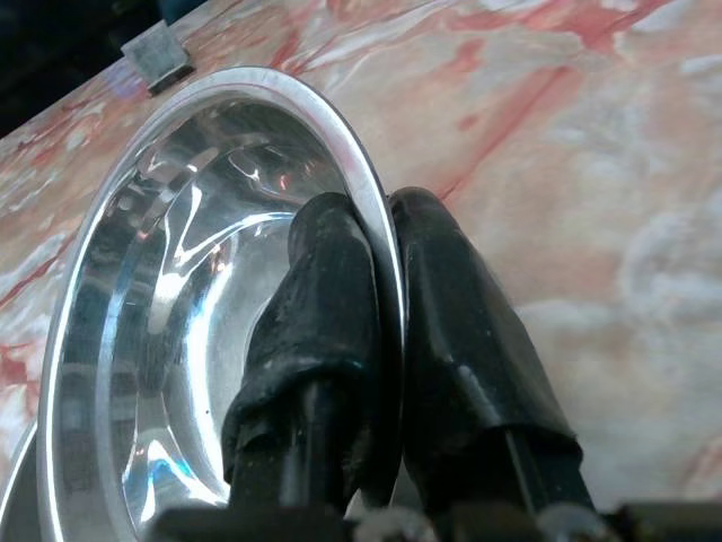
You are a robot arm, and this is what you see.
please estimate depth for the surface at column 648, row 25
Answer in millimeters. 241 millimeters
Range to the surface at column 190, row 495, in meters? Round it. 0.14 meters
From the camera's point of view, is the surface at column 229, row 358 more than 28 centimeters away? nope
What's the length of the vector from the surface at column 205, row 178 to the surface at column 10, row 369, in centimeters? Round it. 24 centimeters
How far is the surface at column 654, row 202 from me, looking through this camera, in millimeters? 170 millimeters
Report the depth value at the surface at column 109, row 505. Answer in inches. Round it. 6 inches
